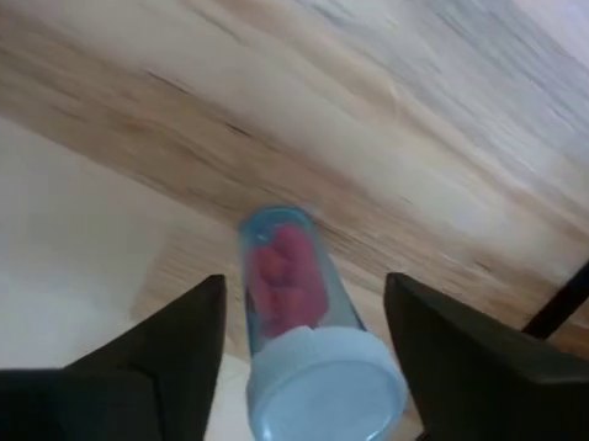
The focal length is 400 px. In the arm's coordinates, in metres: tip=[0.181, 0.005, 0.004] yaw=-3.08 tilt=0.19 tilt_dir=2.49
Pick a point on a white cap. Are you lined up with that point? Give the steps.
White cap: at (327, 391)
Where the gripper would land: (305, 292)
Offset right in the picture ≈ -0.006 m, ignoring height (the point only appears right of the landing spot because of the viewpoint)
Offset up in the picture ≈ 0.010 m, ignoring height (the point only appears below the landing spot because of the viewpoint)
Picture right, in the arm's axes = (cos(yaw), sin(yaw)) = (cos(-3.08), sin(-3.08)) = (-0.998, -0.062)
Picture up, in the arm's axes = (-sin(yaw), cos(yaw)) = (0.062, -0.998)
Move = offset right × picture right + offset up × picture up = -0.006 × (-0.998, -0.062) + 0.010 × (0.062, -0.998) = (0.007, -0.010) m
Target = tip + move = (0.181, 0.005) + (0.007, -0.010) = (0.188, -0.005) m
Length of the move = √(0.007² + (-0.010)²) = 0.012 m
Lined up (within 0.02 m)? 0.012 < 0.02, so yes
